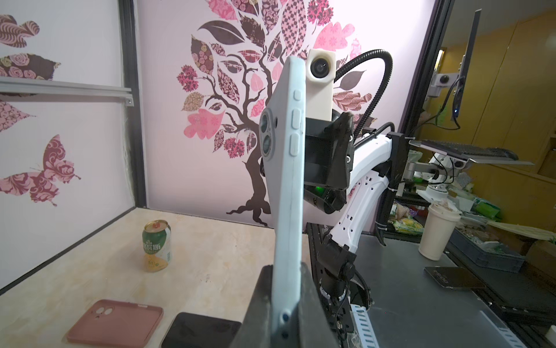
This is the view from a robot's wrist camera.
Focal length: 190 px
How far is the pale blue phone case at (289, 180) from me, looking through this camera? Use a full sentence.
Looking through the camera, the pale blue phone case at (289, 180) is about 0.079 metres away.
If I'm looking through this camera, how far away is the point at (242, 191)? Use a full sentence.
The point at (242, 191) sits 0.843 metres from the camera.
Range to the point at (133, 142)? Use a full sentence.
The estimated depth of the point at (133, 142) from the camera is 0.804 metres.
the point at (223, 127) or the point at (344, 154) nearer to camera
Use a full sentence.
Looking at the point at (223, 127) and the point at (344, 154), what sits nearer the lens is the point at (344, 154).
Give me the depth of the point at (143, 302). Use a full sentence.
Seen from the camera, the point at (143, 302) lies at a depth of 0.453 metres.
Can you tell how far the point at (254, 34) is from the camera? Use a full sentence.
The estimated depth of the point at (254, 34) from the camera is 0.711 metres.
